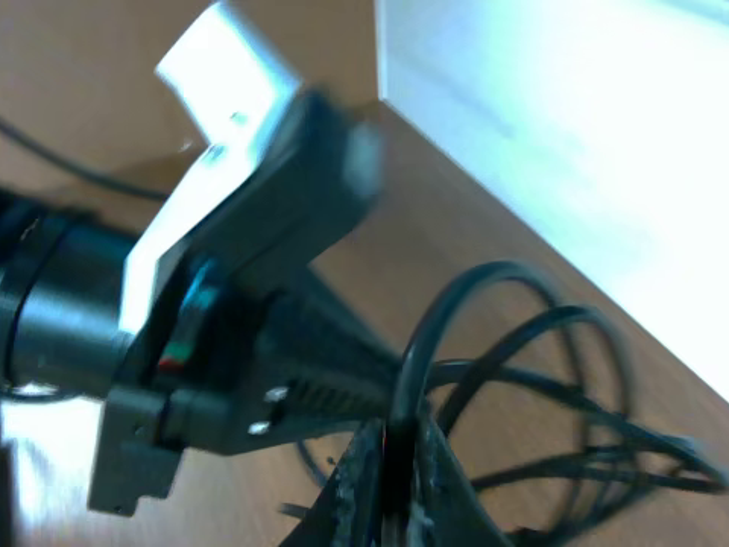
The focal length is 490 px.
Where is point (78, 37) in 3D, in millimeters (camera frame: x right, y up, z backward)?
(-428, 354, -763)

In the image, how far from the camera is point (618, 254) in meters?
0.623

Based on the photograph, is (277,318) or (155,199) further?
(155,199)

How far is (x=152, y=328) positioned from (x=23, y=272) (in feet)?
0.137

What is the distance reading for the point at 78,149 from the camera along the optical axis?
86.0cm

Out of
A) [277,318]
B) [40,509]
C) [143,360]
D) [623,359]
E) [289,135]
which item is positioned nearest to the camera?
[289,135]

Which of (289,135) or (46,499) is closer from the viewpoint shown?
(289,135)

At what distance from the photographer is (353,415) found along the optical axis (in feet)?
0.606

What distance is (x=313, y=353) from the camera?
0.157 metres

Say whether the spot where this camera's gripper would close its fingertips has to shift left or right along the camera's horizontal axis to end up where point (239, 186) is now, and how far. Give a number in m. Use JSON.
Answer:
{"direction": "left", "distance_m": 0.034}

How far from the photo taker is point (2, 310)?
0.447ft

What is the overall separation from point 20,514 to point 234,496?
8.22 inches

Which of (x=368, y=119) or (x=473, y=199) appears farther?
(x=368, y=119)

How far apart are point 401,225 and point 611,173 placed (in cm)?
31.7

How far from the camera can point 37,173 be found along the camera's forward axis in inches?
33.66

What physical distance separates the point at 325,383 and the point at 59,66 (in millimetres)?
838

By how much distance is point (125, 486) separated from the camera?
13.9cm

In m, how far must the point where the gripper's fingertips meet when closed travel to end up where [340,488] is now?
0.029

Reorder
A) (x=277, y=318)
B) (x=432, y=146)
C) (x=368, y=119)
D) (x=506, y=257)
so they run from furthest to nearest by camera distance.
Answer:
1. (x=368, y=119)
2. (x=432, y=146)
3. (x=506, y=257)
4. (x=277, y=318)

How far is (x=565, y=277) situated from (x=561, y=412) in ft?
0.720

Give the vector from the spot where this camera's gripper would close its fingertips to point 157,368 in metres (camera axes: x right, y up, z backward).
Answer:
(-0.059, 0.010, -0.035)

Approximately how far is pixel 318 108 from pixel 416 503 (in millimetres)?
91

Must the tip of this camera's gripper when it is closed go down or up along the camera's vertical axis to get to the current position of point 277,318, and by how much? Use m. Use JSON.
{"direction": "up", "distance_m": 0.021}

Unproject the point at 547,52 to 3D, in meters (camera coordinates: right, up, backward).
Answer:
(0.236, 0.285, -0.616)

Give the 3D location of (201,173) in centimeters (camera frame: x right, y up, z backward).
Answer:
(-3.7, 2.3, -11.7)

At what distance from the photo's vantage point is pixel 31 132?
813 millimetres

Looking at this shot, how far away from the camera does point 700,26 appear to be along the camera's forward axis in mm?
436
